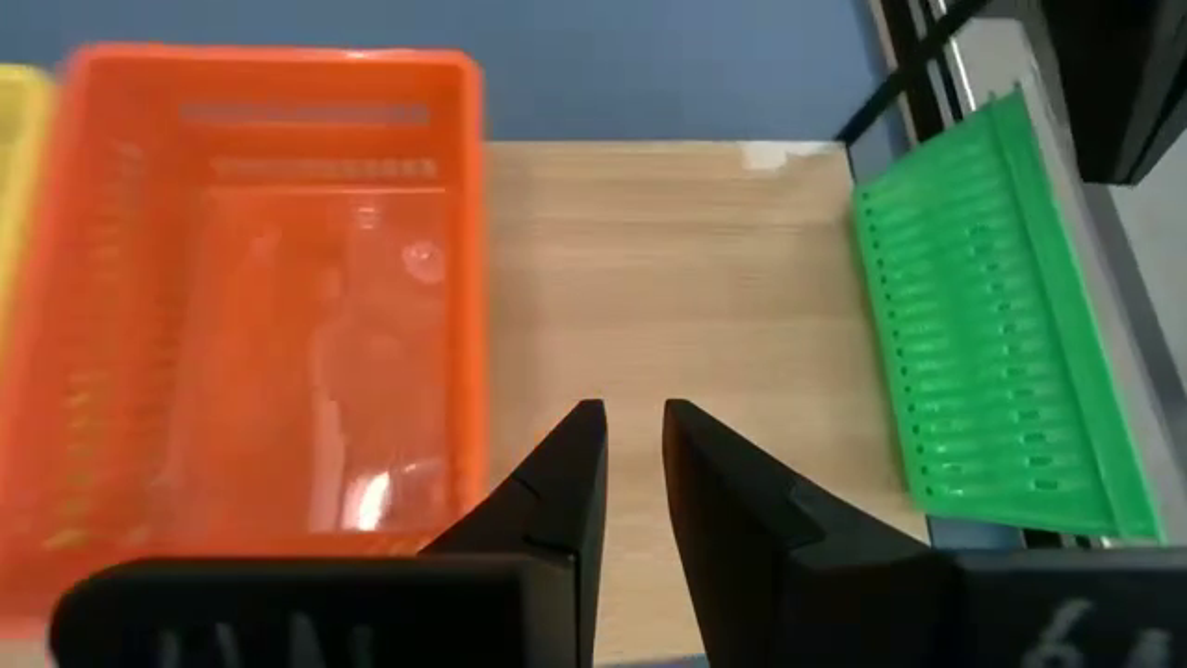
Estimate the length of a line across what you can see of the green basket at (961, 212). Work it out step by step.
True span ≈ 14.0 cm
Opposite edges: (923, 148), (1040, 527)
Span in the image = √((1040 - 923)² + (527 - 148)²) = 397 px
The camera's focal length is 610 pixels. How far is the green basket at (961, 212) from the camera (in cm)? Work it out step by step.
Distance = focal length · true span / span in the image = 610 · 14.0 / 397 = 21.5 cm
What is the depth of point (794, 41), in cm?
33.4
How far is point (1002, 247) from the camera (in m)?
0.202
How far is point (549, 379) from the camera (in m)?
0.227
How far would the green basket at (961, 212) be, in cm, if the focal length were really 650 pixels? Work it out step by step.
Distance = focal length · true span / span in the image = 650 · 14.0 / 397 = 22.9 cm
